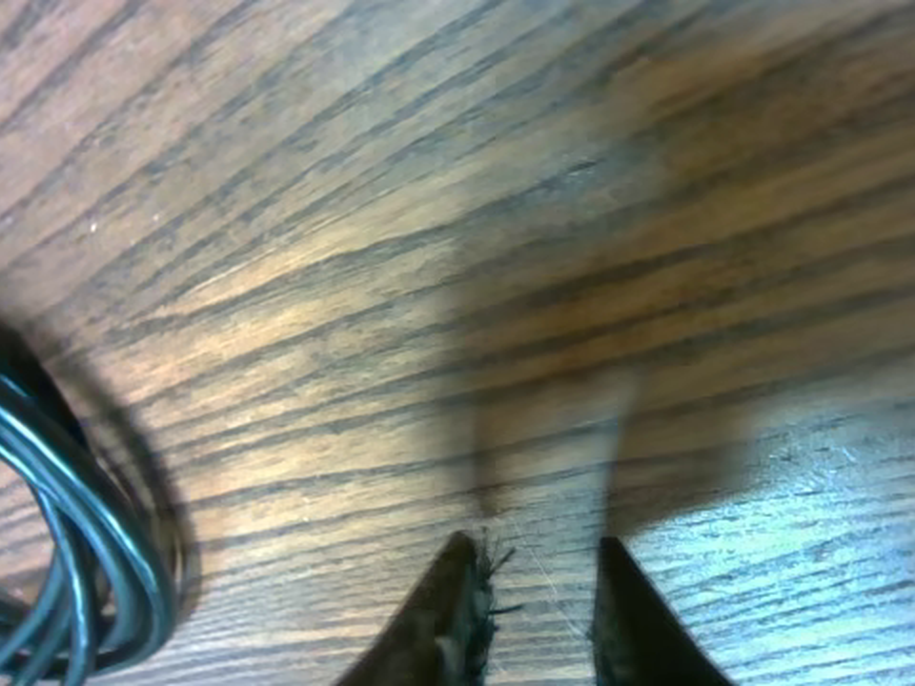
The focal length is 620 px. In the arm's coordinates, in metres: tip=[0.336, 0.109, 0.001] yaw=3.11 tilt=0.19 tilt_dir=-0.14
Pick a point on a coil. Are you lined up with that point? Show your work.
Coil: at (63, 513)
Spot straight below the gripper: (561, 523)
Offset right in the picture: about -0.096 m
Offset up in the picture: about -0.009 m
Picture right, in the arm's axes = (cos(yaw), sin(yaw)) = (cos(3.11), sin(3.11)) = (-1.000, 0.032)
Picture up, in the arm's axes = (-sin(yaw), cos(yaw)) = (-0.032, -1.000)
Move = offset right * picture right + offset up * picture up = -0.096 * (-1.000, 0.032) + (-0.009) * (-0.032, -1.000) = (0.096, 0.006) m
Goal = tip + move = (0.336, 0.109) + (0.096, 0.006) = (0.432, 0.115) m
Length of the move = sqrt(0.096^2 + 0.006^2) = 0.096 m
Lined up (within 0.02 m)? 0.096 >= 0.02, so no
